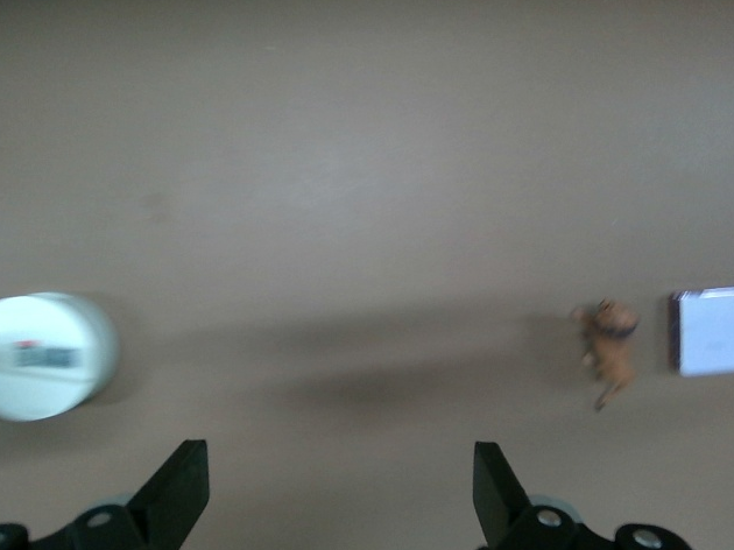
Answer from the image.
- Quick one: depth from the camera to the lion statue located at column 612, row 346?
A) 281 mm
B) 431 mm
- B
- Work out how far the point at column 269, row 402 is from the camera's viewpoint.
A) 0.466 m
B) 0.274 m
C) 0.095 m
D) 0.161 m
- A
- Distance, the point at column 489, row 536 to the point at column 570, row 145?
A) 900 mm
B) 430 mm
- B
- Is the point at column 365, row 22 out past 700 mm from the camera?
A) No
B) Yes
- A
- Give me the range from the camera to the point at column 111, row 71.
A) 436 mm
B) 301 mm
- A
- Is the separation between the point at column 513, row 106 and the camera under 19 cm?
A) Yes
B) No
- B
